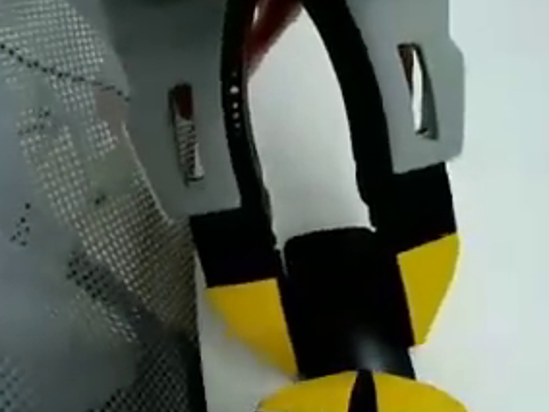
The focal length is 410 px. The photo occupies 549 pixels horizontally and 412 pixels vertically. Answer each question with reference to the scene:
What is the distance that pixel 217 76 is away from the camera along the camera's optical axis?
0.313 feet

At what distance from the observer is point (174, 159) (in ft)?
0.344

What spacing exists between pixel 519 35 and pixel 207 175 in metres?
0.242

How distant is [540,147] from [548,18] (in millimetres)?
144

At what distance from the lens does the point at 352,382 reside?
0.332 feet

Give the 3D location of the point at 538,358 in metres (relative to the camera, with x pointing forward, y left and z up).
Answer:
(0.128, -0.099, -0.063)

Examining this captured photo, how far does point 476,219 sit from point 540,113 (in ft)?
0.283

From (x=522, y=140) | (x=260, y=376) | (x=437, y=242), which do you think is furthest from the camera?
(x=522, y=140)

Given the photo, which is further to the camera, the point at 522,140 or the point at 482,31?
the point at 482,31

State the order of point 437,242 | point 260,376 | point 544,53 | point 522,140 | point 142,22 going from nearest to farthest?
point 142,22
point 437,242
point 260,376
point 522,140
point 544,53

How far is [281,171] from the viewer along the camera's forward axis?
0.628 feet

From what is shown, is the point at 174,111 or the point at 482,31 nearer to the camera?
the point at 174,111

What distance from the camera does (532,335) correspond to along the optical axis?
13.3 centimetres

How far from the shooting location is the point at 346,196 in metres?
0.180

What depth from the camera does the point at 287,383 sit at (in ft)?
0.461

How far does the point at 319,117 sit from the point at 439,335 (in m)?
0.122

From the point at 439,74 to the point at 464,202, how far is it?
0.296 feet

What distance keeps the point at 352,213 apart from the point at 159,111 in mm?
102

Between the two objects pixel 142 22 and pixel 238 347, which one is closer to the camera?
pixel 142 22

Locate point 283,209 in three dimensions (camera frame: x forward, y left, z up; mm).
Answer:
(181, -4, -2)

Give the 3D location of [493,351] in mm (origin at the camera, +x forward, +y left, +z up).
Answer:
(134, -81, -58)

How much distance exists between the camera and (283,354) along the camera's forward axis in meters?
0.129

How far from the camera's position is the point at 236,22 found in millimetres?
94
